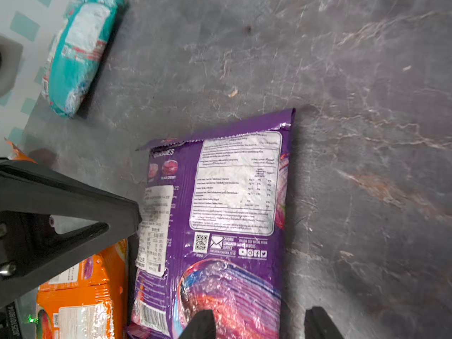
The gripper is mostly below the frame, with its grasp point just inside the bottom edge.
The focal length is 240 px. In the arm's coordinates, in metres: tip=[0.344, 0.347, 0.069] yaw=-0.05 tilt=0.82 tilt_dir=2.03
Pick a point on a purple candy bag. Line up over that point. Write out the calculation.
Purple candy bag: at (211, 227)
Where the gripper would land: (304, 303)
Error right in the image ~ -0.050 m
Error up in the image ~ 0.043 m
Image right, in the arm's axes = (cos(yaw), sin(yaw)) = (cos(-0.05), sin(-0.05)) = (0.999, -0.050)
Image up, in the arm's axes = (-sin(yaw), cos(yaw)) = (0.050, 0.999)
Move = error right * image right + error up * image up = -0.050 * (0.999, -0.050) + 0.043 * (0.050, 0.999) = (-0.048, 0.045) m
New position = tip + move = (0.344, 0.347) + (-0.048, 0.045) = (0.296, 0.392) m
Length of the move = sqrt((-0.048)**2 + 0.045**2) = 0.066 m
Already lined up (within 0.02 m)? 0.066 >= 0.02, so no
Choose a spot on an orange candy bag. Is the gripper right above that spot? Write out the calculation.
Orange candy bag: at (81, 306)
Where the gripper would land: (304, 303)
Error right in the image ~ -0.194 m
Error up in the image ~ -0.018 m
Image right, in the arm's axes = (cos(yaw), sin(yaw)) = (cos(-0.05), sin(-0.05)) = (0.999, -0.050)
Image up, in the arm's axes = (-sin(yaw), cos(yaw)) = (0.050, 0.999)
Move = error right * image right + error up * image up = -0.194 * (0.999, -0.050) + (-0.018) * (0.050, 0.999) = (-0.195, -0.008) m
New position = tip + move = (0.344, 0.347) + (-0.195, -0.008) = (0.149, 0.339) m
Length of the move = sqrt((-0.195)**2 + (-0.008)**2) = 0.195 m
Lined up (within 0.02 m)? 0.195 >= 0.02, so no
